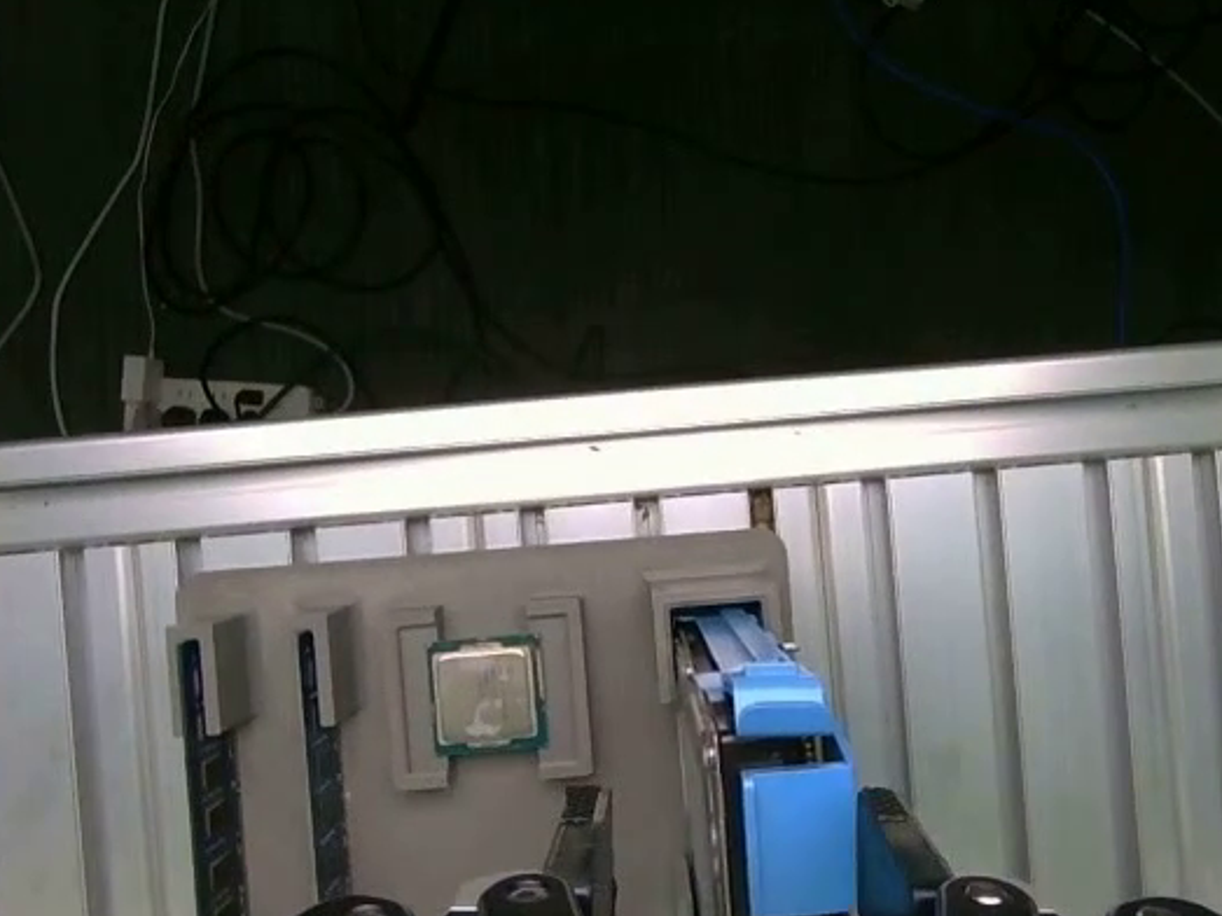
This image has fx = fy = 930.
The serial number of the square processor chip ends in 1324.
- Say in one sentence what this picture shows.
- A robot gripper is at a blue-fronted drive-like unit in a grey holder board that also holds a processor chip and two circuit-board sticks, all on a slatted metal surface.
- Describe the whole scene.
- A grey board with raised holders sits on a ribbed metal surface, holding two thin dark circuit-board sticks, a square processor and a blue-fronted unit. Black gripper fingers are at the bottom, on either side of the blue-fronted unit. Beyond the metal edge is a dark area with loose cables and a white power strip.
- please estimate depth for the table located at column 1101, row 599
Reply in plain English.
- Depth: 12.9 inches.
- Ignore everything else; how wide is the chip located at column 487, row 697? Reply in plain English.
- Around 1.4 inches, I'd say.
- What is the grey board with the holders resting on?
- The slatted metal surface
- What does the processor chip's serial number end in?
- The processor chip's serial number ends in 1324.
